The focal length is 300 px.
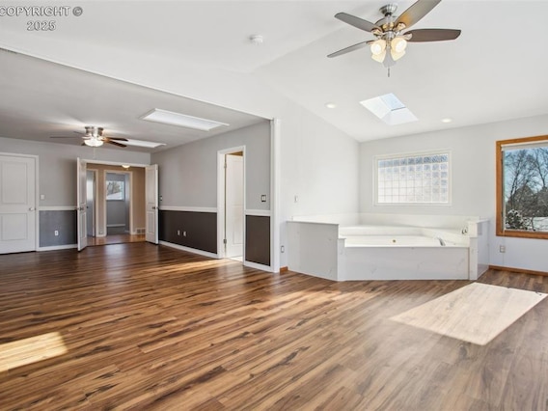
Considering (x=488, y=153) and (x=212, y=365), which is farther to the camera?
(x=488, y=153)

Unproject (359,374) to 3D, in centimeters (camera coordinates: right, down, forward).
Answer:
(57, 114, 205)

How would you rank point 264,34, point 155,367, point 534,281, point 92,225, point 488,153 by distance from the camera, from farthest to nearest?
point 92,225 → point 488,153 → point 534,281 → point 264,34 → point 155,367

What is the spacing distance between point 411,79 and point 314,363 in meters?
3.74

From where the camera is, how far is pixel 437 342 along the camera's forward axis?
2538mm

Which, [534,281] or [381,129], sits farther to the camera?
[381,129]

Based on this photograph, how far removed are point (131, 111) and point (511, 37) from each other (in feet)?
15.5

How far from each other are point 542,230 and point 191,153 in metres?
6.60

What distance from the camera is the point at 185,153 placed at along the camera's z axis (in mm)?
6973

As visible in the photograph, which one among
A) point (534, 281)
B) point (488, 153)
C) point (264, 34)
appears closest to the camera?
point (264, 34)

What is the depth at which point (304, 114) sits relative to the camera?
17.7 ft

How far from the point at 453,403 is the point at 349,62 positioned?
358cm

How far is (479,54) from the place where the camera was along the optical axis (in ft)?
11.3

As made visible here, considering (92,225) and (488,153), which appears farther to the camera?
(92,225)

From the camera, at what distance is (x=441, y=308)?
3.33 m

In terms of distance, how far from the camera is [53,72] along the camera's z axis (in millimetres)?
3083

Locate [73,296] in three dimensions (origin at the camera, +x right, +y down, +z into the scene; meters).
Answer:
(-2.41, 1.10, 3.61)

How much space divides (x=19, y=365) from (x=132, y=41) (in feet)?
9.74

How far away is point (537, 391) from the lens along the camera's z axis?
74.8 inches

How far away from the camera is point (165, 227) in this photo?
766 centimetres

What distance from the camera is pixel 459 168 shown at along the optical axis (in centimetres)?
558

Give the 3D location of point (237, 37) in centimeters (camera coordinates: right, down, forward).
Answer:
(-39, -180, 323)

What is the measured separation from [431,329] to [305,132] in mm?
3696
